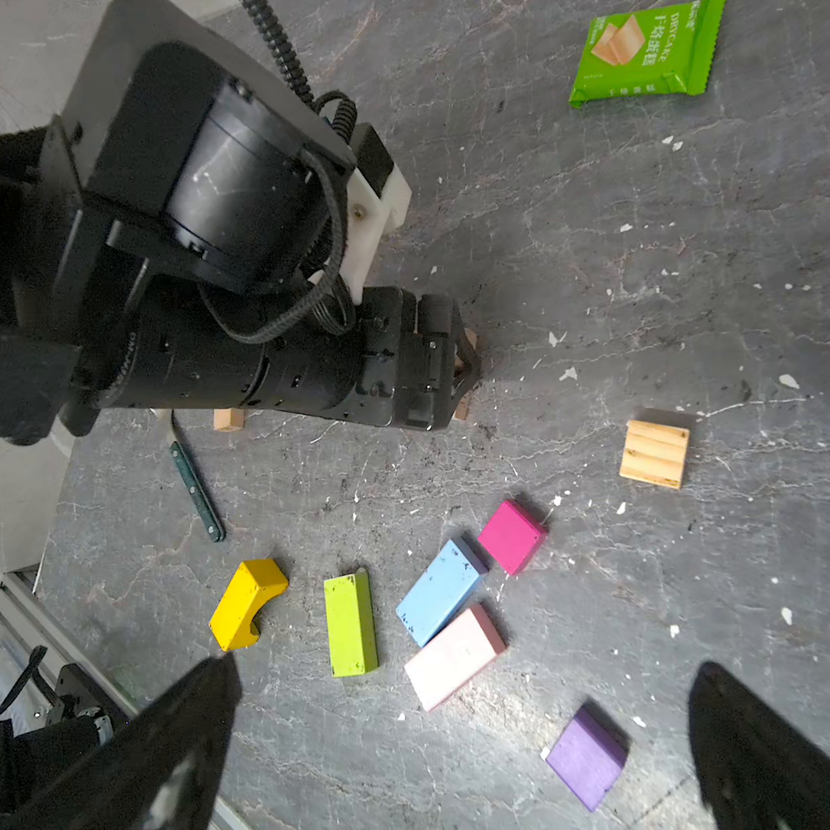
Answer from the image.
### sideways offset the small tan cube located at (658, 445) vs gripper
Answer in cm. A rough figure will do. Use signs: + is right.
10

### How far do I shift left or right to line up with the purple block located at (588, 756)? Answer in cm. A rough figure will do. Positive means right.
7

### Where does the green snack packet sit laterally compared with the fingertips? Answer in cm. A rough figure will do. Positive means right.
12

### Wrist camera view: which way, up or down, to aim the gripper at the green snack packet?
up

### What's the along-axis gap between the gripper tips and the pink block located at (464, 649)? Answer in cm. A rough figure will do.
12

